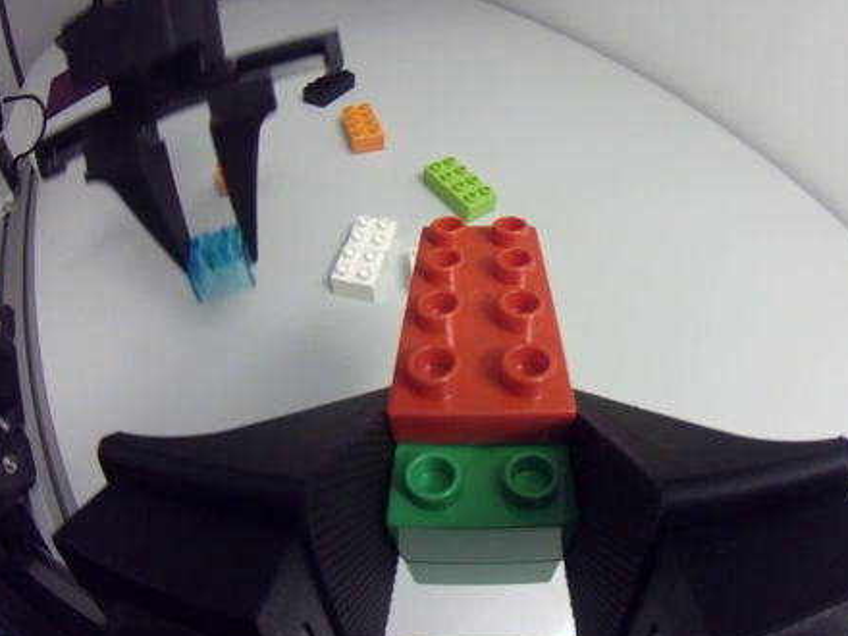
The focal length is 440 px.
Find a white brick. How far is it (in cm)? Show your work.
Position in the image: (363, 257)
Edge pixels: (339, 249), (384, 263)
Apparent size = √((384 − 339)² + (263 − 249)²) = 47 px
True size ≈ 3.3 cm
Depth = focal length × true size ÷ apparent size = 440 × 3.3 ÷ 47 = 30.9 cm
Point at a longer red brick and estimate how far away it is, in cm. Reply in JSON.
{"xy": [480, 328], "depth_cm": 8.5}
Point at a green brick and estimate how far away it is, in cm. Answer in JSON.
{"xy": [480, 502], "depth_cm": 6.5}
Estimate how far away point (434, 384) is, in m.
0.070
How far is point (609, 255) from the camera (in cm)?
36.7
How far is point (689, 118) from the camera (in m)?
0.585
